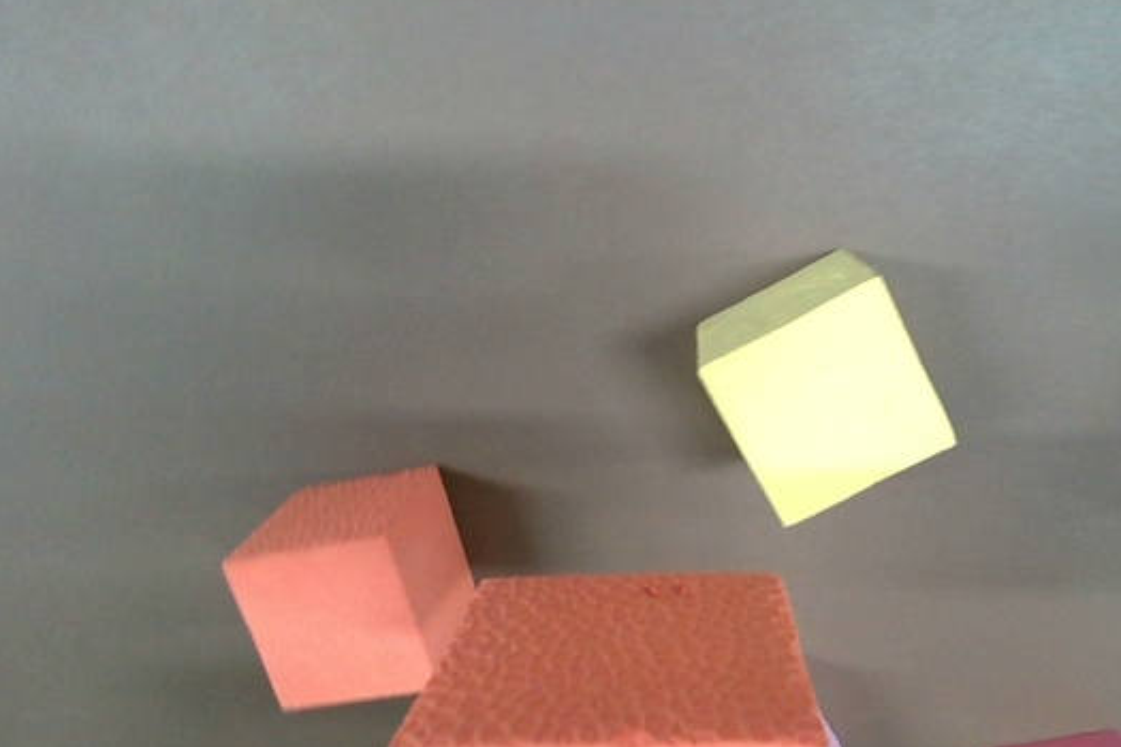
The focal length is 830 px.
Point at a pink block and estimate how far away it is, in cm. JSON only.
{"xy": [353, 587], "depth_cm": 27.6}
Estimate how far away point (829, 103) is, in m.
0.28
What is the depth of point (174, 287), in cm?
30.1
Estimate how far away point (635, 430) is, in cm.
31.8
